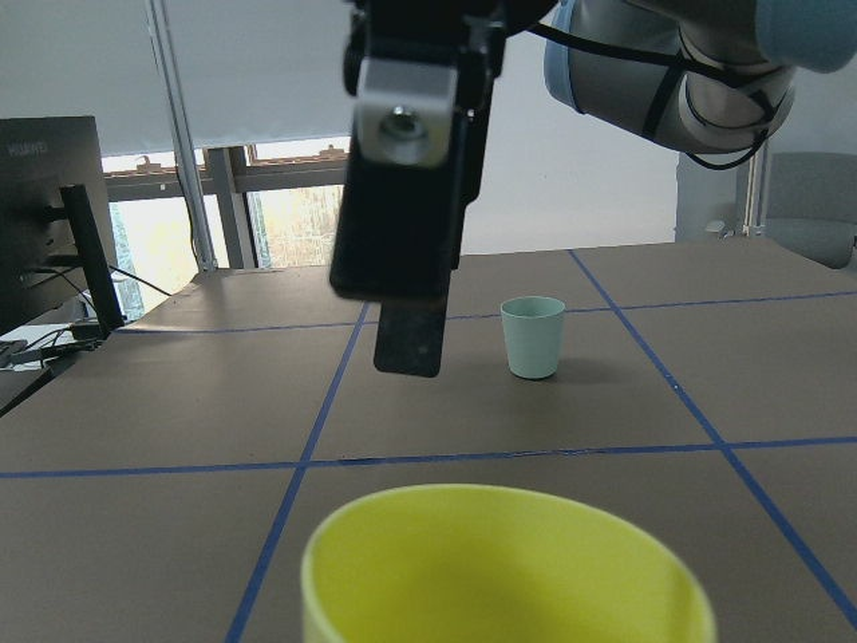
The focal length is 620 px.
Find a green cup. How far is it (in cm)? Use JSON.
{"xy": [530, 318], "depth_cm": 71.9}
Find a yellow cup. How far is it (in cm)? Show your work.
Pixel: (438, 563)
Edge pixels: (303, 563), (680, 563)
Size in pixels = 680 - 303 = 377 px
Real size: about 8.6 cm
Depth = focal length * real size / size in pixels = 620 * 8.6 / 377 = 14.1 cm
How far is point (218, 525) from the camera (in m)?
0.53
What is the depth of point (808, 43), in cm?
26.3
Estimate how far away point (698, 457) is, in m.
0.57
